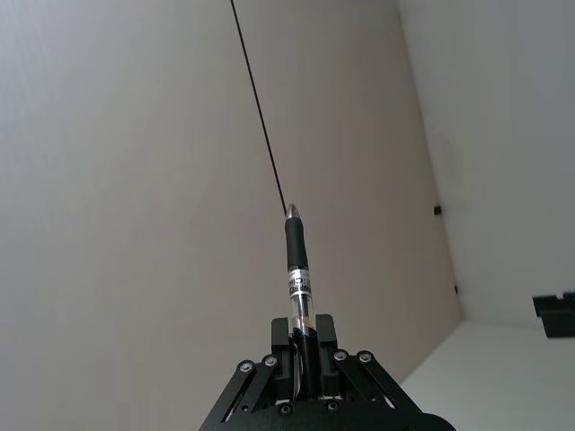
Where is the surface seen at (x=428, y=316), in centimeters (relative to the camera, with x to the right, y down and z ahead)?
(26.6, 20.4, 67.3)

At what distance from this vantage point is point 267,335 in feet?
1.496

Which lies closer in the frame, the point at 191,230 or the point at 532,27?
the point at 191,230

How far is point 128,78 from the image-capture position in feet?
1.258

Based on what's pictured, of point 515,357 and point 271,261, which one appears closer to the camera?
point 271,261

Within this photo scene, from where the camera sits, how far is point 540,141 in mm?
576

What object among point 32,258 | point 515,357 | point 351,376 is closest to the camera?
point 351,376

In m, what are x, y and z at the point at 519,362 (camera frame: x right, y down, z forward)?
(0.382, 0.253, 0.580)

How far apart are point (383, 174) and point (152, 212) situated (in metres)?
0.405

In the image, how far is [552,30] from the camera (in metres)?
0.530

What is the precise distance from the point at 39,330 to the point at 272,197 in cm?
29.3

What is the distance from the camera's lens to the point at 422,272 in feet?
2.203

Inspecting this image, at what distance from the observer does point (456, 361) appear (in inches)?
24.99

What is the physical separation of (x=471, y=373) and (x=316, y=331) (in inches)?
22.19

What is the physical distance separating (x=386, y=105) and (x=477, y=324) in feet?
1.592

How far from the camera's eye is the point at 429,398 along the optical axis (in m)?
0.563

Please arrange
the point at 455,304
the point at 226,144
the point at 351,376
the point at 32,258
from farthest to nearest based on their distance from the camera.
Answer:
the point at 455,304 > the point at 226,144 > the point at 32,258 > the point at 351,376

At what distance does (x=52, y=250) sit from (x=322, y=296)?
0.345 meters

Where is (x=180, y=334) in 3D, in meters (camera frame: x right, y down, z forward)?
(-0.119, 0.137, 0.386)

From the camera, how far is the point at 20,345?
0.300 m

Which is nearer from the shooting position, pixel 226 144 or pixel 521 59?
pixel 226 144

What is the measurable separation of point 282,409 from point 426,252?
631mm

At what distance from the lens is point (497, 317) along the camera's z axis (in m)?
0.703
